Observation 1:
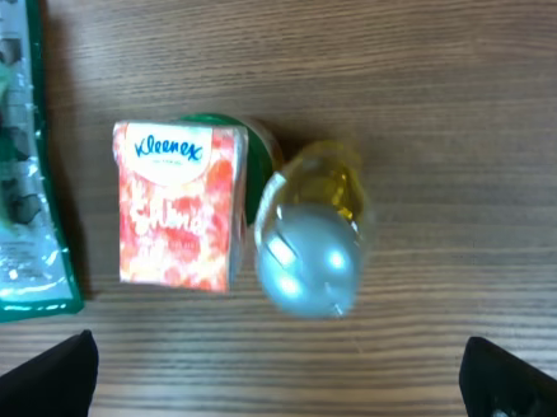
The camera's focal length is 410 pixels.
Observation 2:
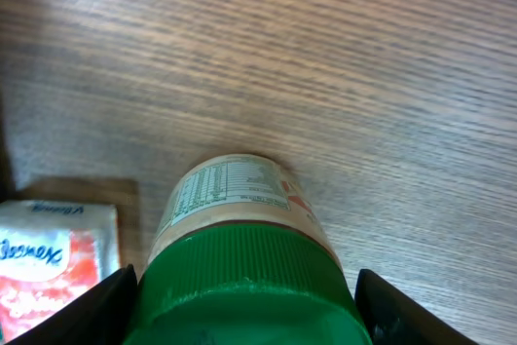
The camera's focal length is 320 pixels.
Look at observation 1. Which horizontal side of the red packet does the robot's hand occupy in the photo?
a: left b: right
b: right
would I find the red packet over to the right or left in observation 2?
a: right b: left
b: left
